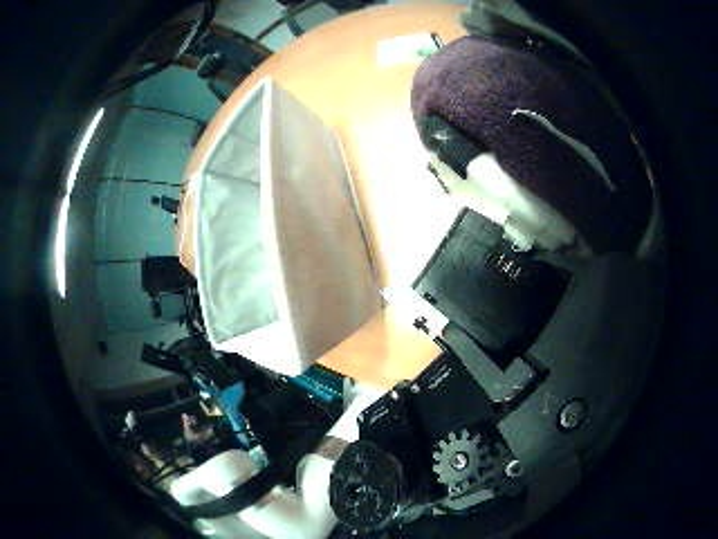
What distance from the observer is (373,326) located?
0.249 meters

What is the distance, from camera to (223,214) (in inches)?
10.53

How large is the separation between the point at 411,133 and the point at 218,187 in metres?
0.368

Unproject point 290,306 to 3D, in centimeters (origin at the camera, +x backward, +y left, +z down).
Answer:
(-10.1, 4.1, 2.7)

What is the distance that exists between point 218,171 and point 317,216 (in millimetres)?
312

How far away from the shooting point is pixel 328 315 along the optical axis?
132mm

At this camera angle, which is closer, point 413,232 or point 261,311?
point 413,232

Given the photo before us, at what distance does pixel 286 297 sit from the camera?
0.100 metres

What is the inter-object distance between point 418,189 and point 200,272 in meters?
0.360

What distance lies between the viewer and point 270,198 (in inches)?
4.10

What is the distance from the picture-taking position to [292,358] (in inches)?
3.85

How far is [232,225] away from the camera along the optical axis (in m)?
0.282

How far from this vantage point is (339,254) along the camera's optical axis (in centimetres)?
16.5

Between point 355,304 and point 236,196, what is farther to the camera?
point 236,196

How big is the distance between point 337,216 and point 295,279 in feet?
0.320

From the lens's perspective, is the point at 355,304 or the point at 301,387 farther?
the point at 301,387

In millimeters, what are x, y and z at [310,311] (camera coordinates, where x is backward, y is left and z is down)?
(-116, 32, 33)

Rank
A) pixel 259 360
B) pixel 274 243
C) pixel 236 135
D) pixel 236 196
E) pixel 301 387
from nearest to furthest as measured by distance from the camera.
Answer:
1. pixel 274 243
2. pixel 259 360
3. pixel 236 135
4. pixel 236 196
5. pixel 301 387

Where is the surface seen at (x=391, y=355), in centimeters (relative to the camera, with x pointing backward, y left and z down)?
(-23.7, -5.5, 14.0)

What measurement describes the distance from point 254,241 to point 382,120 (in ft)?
1.102

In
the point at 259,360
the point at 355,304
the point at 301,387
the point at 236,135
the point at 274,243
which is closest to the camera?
the point at 274,243

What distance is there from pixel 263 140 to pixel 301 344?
16.1 centimetres

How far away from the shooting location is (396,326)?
0.233 meters
